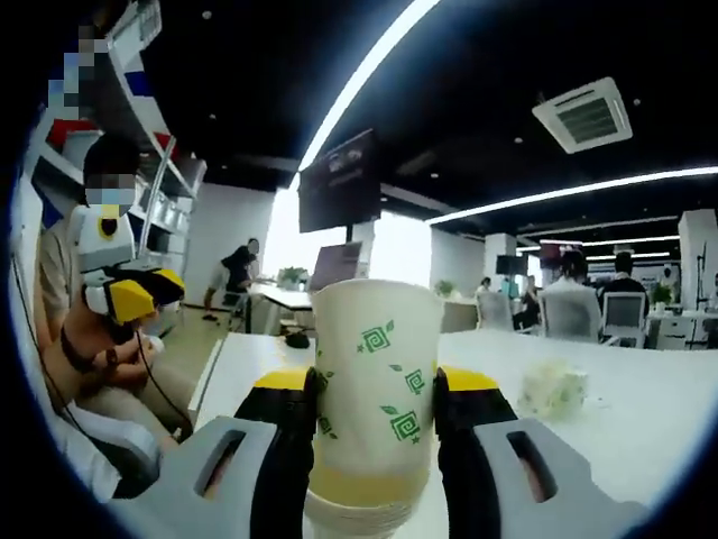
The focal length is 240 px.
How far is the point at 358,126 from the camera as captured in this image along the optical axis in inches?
108.19

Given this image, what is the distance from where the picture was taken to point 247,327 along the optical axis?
2600 mm

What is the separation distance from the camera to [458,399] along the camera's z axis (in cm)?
7.9

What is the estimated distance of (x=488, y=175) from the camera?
3363 millimetres

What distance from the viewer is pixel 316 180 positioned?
1109 millimetres

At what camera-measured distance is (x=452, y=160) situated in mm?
3181

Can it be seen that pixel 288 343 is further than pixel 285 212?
No

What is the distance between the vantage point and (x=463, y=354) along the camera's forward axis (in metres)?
0.674

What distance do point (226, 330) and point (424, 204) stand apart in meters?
4.440

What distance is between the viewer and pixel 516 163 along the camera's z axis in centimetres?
278.8

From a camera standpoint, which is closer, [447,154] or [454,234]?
[447,154]

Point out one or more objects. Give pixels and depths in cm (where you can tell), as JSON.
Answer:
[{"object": "white paper cup", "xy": [374, 371], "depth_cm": 8.9}, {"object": "white counter", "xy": [628, 416]}]

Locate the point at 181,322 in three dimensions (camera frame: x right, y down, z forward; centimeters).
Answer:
(-299.2, 96.0, 274.8)

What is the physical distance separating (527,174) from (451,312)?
268.5 cm

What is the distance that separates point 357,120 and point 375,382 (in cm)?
314.2

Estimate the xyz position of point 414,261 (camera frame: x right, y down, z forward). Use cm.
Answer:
(105.5, -1.7, 583.4)

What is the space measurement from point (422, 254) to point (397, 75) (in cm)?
454.6

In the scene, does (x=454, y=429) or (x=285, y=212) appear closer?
(x=454, y=429)
